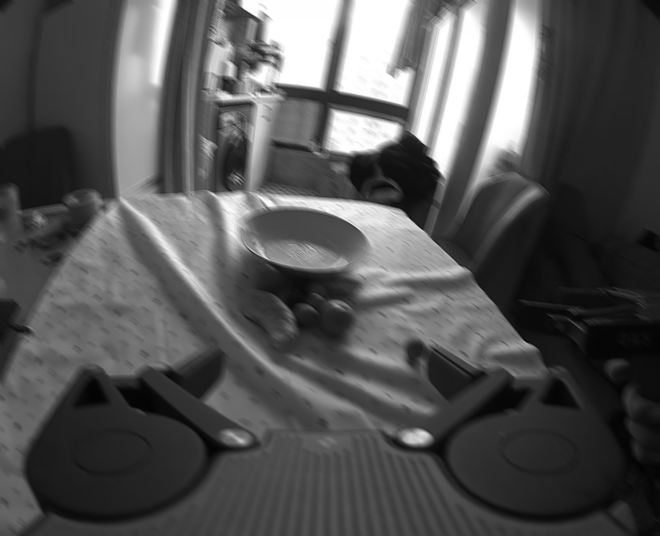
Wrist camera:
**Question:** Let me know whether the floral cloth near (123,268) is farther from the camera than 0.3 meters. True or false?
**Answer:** True

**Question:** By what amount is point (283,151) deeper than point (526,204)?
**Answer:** 1.95 meters

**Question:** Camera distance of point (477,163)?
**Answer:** 1.29 meters

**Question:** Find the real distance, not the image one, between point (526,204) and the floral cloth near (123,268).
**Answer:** 1.19 meters

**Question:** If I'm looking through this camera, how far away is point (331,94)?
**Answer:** 2.61 meters

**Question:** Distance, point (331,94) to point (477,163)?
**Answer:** 1.91 meters

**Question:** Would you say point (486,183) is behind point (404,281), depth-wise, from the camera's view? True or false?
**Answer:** True

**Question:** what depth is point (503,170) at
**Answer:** 1.31 meters

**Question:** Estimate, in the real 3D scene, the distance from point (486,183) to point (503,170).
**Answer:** 0.17 meters

